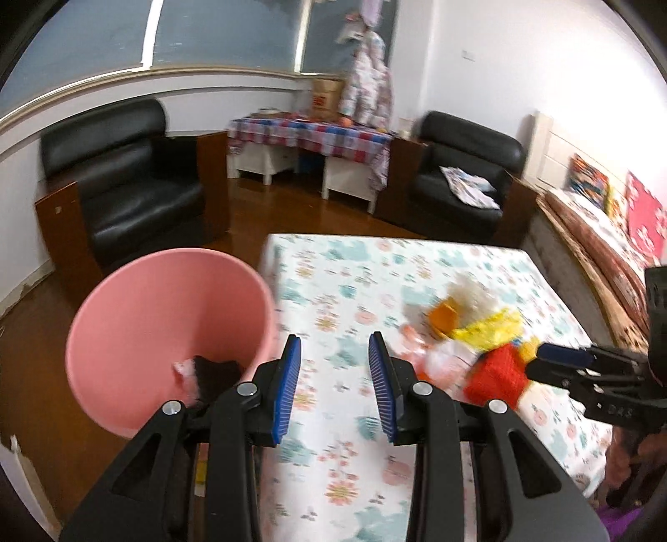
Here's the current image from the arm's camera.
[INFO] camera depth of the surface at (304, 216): 61.0 inches
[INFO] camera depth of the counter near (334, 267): 13.3 inches
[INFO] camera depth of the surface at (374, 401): 7.9 inches
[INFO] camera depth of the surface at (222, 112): 61.6 inches
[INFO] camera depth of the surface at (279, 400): 3.0 inches
